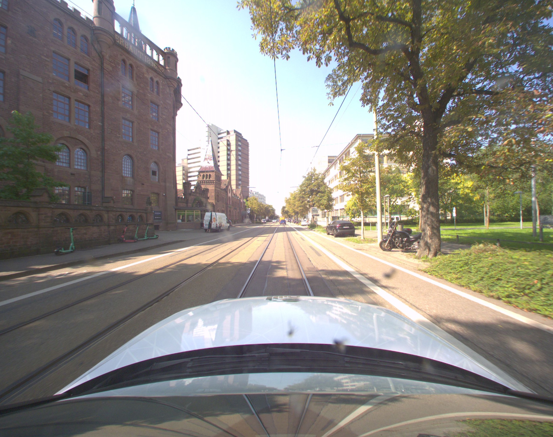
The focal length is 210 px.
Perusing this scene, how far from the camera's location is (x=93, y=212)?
1150 centimetres

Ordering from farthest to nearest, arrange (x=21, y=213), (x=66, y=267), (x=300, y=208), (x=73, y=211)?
(x=300, y=208) → (x=73, y=211) → (x=21, y=213) → (x=66, y=267)

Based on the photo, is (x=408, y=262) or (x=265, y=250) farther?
(x=265, y=250)

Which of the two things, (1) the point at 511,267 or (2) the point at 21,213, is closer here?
(1) the point at 511,267

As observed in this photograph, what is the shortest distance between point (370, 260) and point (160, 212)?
999 inches

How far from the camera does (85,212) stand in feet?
36.2

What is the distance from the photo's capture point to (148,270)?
21.5 feet

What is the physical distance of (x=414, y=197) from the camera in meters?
33.5

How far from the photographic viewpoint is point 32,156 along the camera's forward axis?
10195 millimetres

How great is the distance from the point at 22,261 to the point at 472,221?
49091mm

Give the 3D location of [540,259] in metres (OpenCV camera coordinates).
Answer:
(5.29, 0.85, 4.21)

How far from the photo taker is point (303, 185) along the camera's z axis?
3717 centimetres

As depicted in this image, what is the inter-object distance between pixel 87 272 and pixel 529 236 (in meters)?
21.8

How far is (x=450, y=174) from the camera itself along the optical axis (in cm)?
1013

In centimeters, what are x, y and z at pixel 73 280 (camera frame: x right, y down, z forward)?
(-547, 166, 547)

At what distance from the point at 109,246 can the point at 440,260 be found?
51.3 feet

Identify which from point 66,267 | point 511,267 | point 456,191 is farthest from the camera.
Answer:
point 456,191

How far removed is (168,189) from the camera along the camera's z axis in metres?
26.6

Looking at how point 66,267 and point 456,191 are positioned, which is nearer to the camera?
point 66,267

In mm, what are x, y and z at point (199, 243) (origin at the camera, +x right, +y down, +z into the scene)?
(-5462, 1775, 13918)

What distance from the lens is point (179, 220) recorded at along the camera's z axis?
1104 inches

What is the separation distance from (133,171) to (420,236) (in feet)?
88.2

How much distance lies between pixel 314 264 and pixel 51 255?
11.0m
